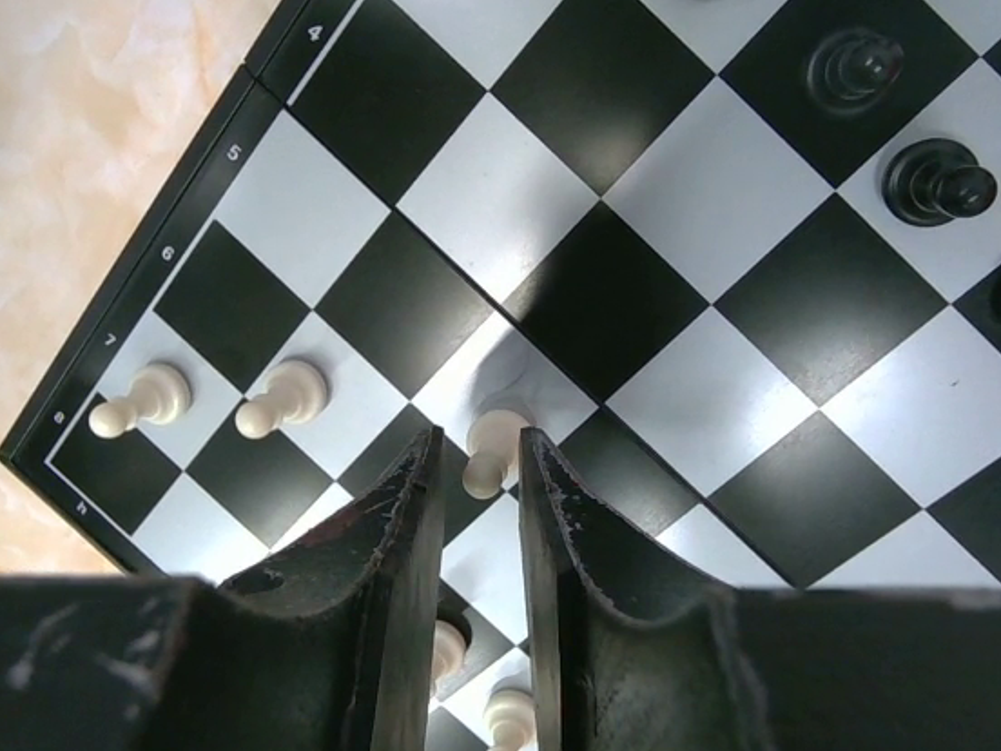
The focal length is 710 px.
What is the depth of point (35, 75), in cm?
18.4
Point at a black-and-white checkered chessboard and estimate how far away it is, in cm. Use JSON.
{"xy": [514, 169], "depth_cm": 14.8}
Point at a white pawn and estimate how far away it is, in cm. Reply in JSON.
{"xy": [156, 399], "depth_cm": 17.6}
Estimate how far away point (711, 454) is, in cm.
15.6
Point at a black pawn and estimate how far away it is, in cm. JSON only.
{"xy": [932, 185], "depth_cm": 11.8}
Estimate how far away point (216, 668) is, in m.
0.036
